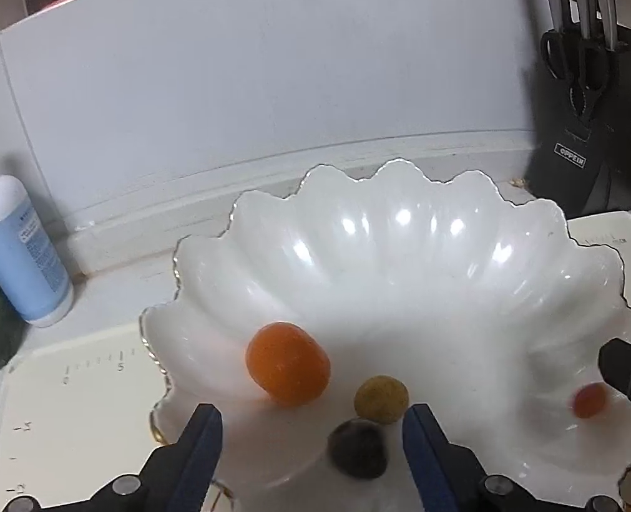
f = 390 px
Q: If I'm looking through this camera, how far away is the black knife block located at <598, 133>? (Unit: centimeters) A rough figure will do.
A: Estimated at 30cm.
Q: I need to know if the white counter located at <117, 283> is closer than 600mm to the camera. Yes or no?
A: yes
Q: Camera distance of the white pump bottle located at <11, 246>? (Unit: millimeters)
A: 223mm or so.
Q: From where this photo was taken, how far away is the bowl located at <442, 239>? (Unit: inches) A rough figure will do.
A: It's about 11in away.
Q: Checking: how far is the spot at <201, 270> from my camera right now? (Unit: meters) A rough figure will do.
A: Somewhere near 0.23m.
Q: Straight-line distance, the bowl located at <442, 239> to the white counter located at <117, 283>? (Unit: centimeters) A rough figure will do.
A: Straight line: 28cm.
